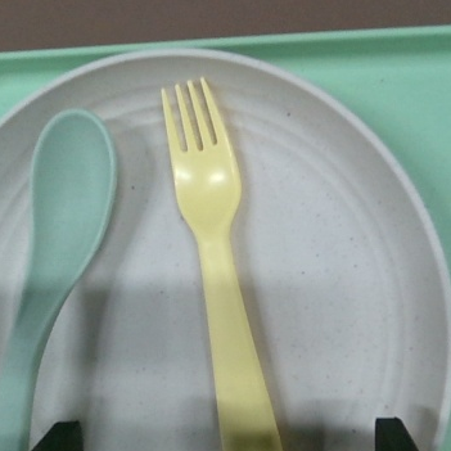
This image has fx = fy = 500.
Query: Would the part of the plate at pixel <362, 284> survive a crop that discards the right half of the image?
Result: no
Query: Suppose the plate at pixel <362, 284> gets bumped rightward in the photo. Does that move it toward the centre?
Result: no
